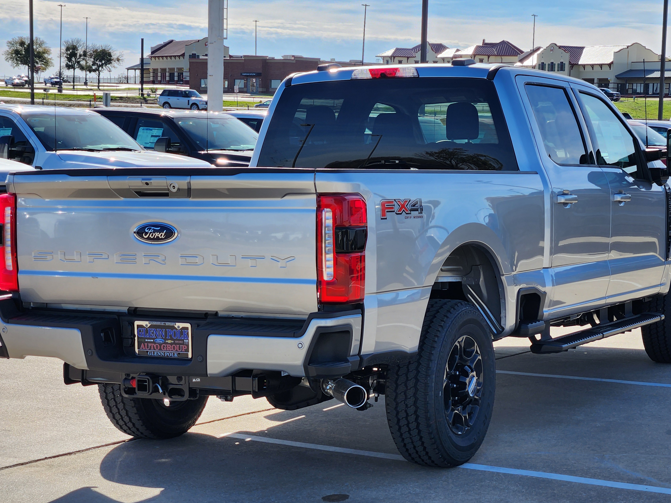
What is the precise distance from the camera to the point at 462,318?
16.9ft

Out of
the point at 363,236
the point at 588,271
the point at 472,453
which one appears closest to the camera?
the point at 363,236

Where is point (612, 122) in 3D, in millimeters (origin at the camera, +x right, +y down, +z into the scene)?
(2047, -953, 7308)

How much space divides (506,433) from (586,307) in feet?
4.02

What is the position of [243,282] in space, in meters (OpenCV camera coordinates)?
(-0.42, 0.14, 4.47)

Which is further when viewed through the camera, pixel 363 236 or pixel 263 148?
pixel 263 148

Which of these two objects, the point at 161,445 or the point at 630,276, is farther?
the point at 630,276

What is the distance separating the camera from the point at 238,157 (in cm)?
1437

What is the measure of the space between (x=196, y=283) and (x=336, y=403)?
2539 millimetres

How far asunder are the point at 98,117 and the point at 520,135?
9.12 m

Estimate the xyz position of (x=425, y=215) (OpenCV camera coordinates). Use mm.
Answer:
(439, -178, 4823)

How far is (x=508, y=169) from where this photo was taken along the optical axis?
6.03 meters

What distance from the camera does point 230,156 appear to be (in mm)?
14390

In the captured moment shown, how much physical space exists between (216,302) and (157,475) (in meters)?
1.20

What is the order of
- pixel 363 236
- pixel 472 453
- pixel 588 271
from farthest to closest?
1. pixel 588 271
2. pixel 472 453
3. pixel 363 236

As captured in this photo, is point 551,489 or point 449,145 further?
point 449,145

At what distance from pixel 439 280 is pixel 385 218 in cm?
90

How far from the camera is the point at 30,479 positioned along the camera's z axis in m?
5.09

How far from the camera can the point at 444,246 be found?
196 inches

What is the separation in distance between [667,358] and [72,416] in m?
4.72

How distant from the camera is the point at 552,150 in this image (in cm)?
631

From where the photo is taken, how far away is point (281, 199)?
4.37 metres

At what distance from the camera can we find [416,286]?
4779 mm
